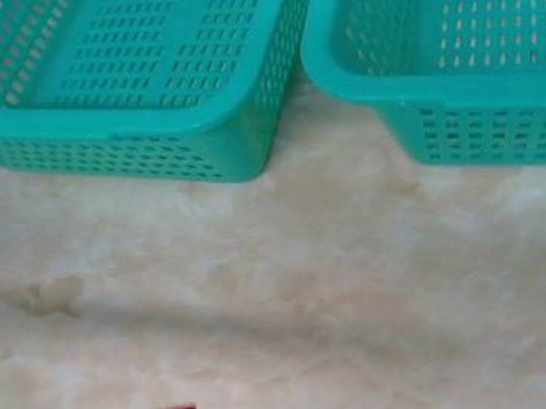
Q: In this picture, how far from the camera is the point at (372, 35)? Tell me briefly.
A: 31.2 cm from the camera.
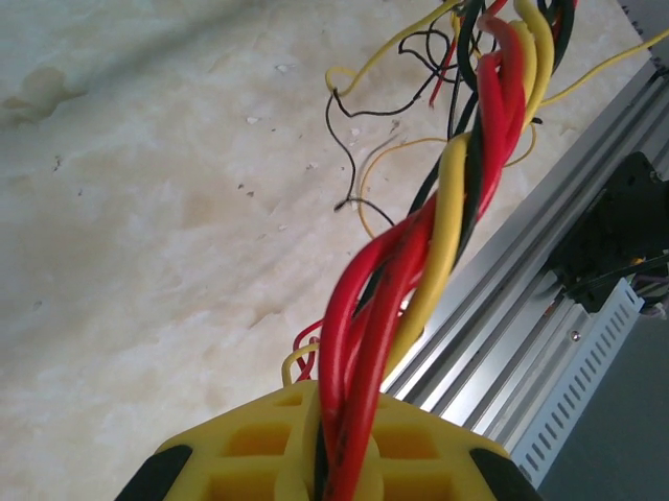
Q: In this picture, how far from the camera is the point at (581, 106)? Tell me briefly.
A: 43.6 cm from the camera.
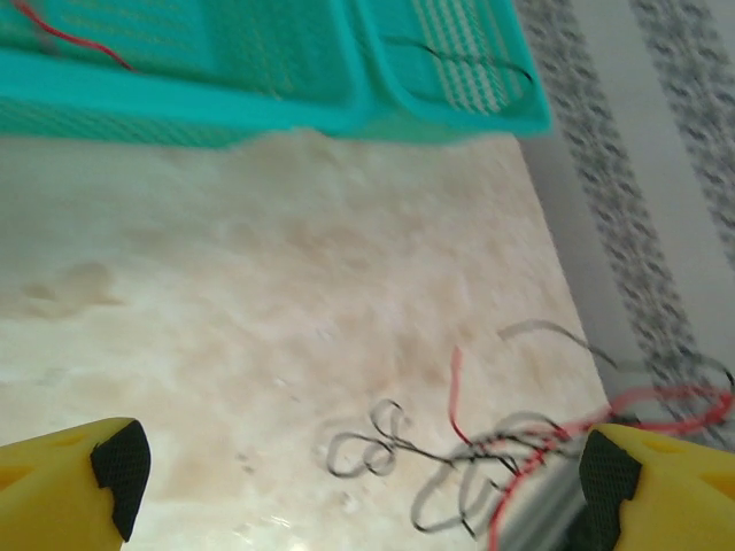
Q: In this picture, how far from the camera is the point at (300, 249)? Tell me briefly.
A: 33.5 cm from the camera.
